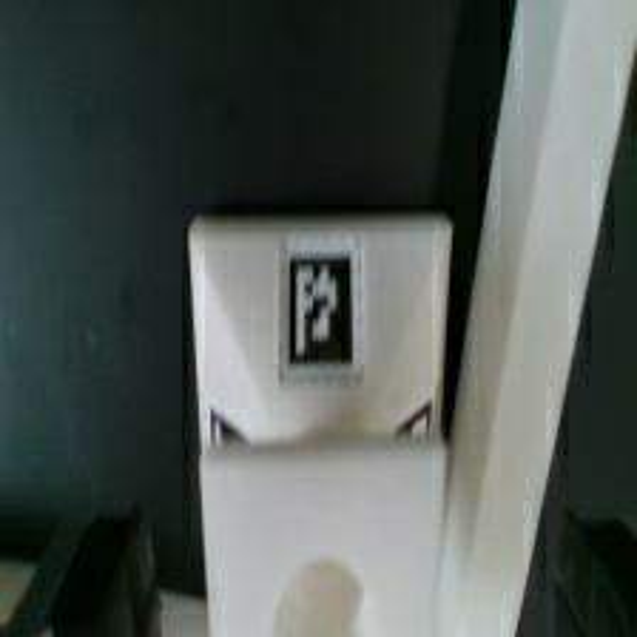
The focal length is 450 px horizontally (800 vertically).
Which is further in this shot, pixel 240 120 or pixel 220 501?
pixel 240 120

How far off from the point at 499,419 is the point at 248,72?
0.328ft

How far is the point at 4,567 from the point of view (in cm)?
17.7

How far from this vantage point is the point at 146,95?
14.6 centimetres

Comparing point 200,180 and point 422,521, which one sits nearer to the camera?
point 422,521

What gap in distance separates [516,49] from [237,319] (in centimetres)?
9.9

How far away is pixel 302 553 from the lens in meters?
0.108

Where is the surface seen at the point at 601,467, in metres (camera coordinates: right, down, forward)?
(0.110, 0.034, 0.177)

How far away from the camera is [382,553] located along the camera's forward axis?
10.8 cm

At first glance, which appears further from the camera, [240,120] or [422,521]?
[240,120]

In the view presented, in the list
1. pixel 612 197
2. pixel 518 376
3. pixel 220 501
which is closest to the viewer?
pixel 220 501

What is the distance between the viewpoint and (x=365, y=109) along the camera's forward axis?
149mm

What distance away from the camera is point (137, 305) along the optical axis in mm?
160

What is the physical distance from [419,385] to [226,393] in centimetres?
6.3

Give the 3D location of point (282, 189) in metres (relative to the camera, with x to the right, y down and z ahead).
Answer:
(-0.014, -0.024, 0.153)

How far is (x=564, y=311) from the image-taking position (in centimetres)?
13.1

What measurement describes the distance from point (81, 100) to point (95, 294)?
0.037 metres

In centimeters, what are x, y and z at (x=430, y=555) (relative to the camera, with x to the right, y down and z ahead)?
(2.6, 3.3, 10.8)

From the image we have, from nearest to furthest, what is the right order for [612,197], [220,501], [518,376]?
[220,501] < [518,376] < [612,197]

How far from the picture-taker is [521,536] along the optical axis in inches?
5.74

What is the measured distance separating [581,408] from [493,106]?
0.248 ft

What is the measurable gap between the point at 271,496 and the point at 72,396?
101 millimetres

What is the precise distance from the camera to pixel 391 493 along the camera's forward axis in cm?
10.5
